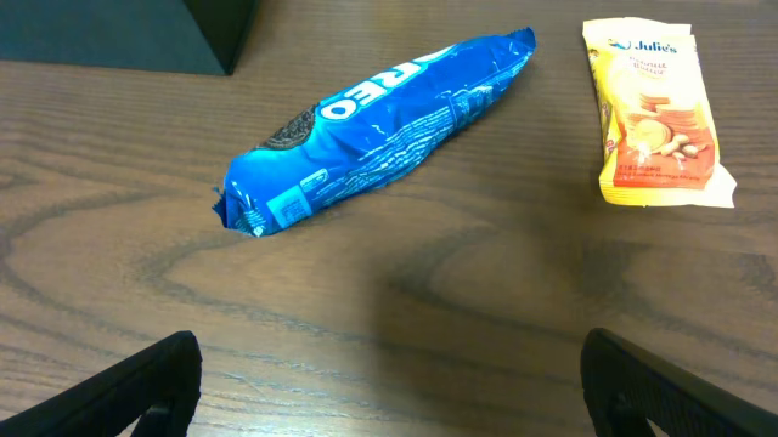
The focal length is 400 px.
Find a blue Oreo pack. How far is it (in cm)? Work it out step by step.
Location: (355, 143)
Endpoints: (216, 211), (532, 53)
Span in the image = sqrt((532 - 216)^2 + (211 - 53)^2) = 353 px
Actual span: about 17.4 cm
Depth = focal length * actual span / span in the image = 400 * 17.4 / 353 = 19.7 cm
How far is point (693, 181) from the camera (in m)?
0.19
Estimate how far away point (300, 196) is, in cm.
18.7
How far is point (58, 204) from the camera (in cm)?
22.8
